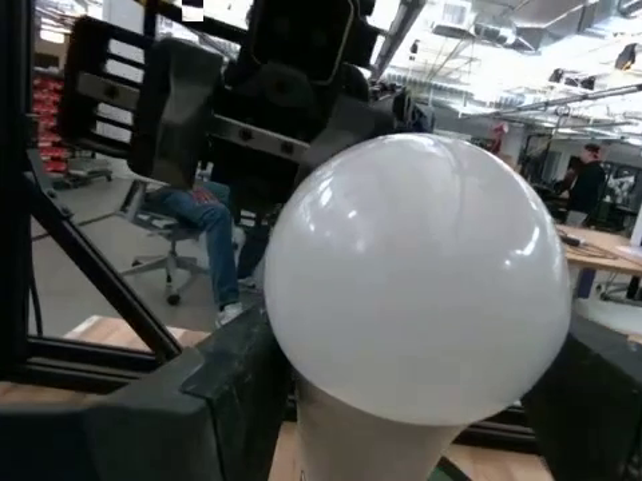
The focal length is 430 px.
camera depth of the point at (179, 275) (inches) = 112.8
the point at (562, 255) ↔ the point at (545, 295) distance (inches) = 0.4
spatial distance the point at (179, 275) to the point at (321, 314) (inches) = 115.8
